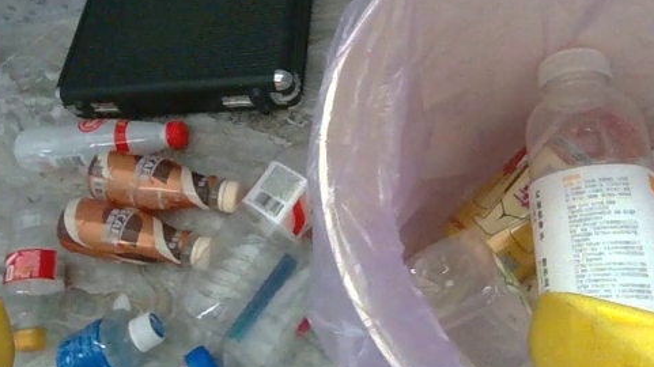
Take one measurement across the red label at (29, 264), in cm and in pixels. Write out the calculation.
True span: about 5.2 cm
Endpoints: (4, 267), (57, 262)
Span in pixels = sqrt((57 - 4)^2 + (267 - 262)^2) = 53 px
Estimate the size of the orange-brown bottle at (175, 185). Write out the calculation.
True span: about 16.1 cm
Endpoints: (89, 177), (241, 191)
Span in pixels = sqrt((241 - 89)^2 + (191 - 177)^2) = 153 px
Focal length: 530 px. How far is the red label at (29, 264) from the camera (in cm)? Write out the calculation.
Distance from the camera = focal length * true span / span in pixels = 530 * 5.2 / 53 = 52.0 cm
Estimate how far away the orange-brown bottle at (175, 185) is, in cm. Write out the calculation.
Distance from the camera = focal length * true span / span in pixels = 530 * 16.1 / 153 = 55.8 cm
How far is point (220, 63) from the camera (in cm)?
57.2
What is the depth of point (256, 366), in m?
0.460
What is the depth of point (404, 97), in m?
0.257
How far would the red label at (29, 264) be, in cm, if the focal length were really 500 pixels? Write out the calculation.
Distance from the camera = focal length * true span / span in pixels = 500 * 5.2 / 53 = 49.1 cm
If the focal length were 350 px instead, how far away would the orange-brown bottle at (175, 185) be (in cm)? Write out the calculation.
Distance from the camera = focal length * true span / span in pixels = 350 * 16.1 / 153 = 36.8 cm
